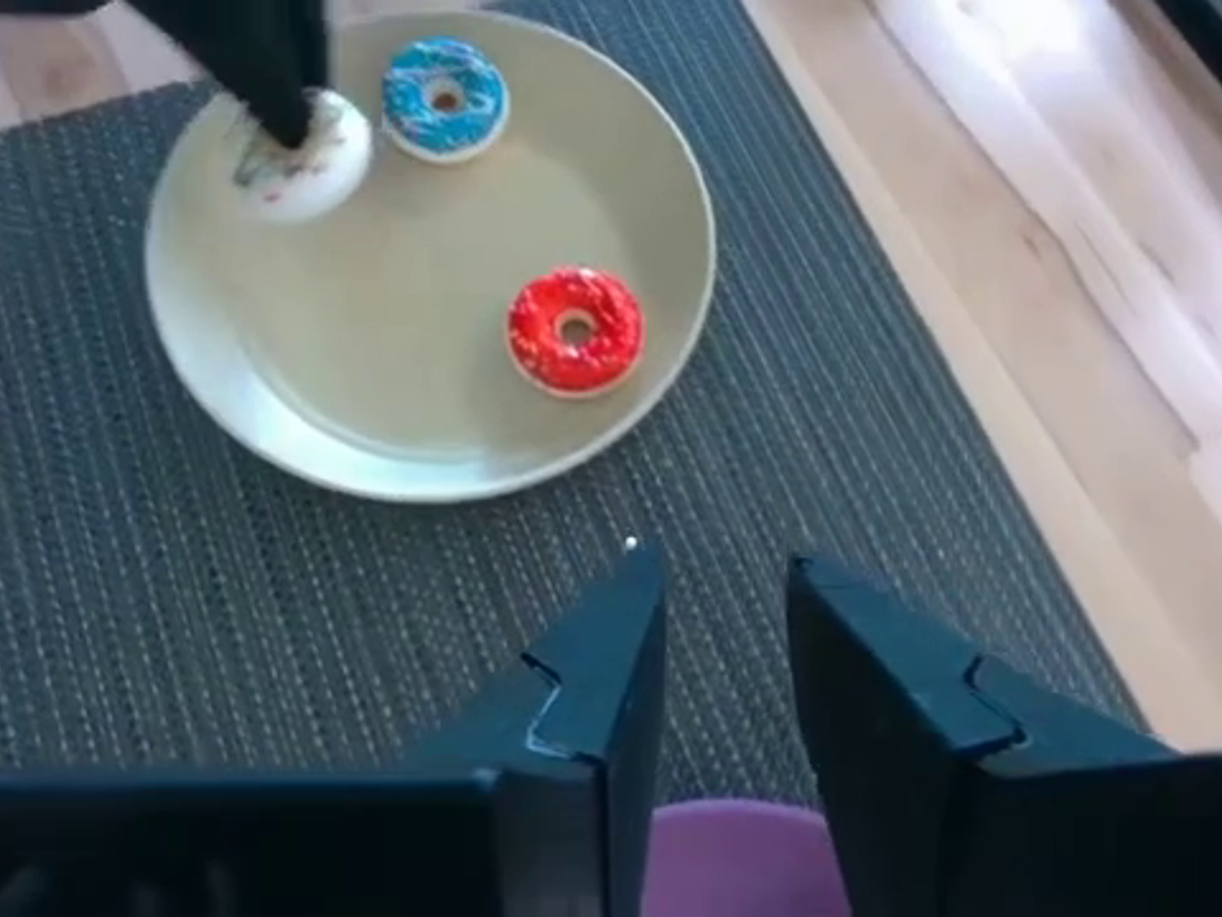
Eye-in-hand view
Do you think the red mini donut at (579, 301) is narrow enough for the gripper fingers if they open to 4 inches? yes
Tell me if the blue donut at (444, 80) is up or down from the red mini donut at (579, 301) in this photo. up
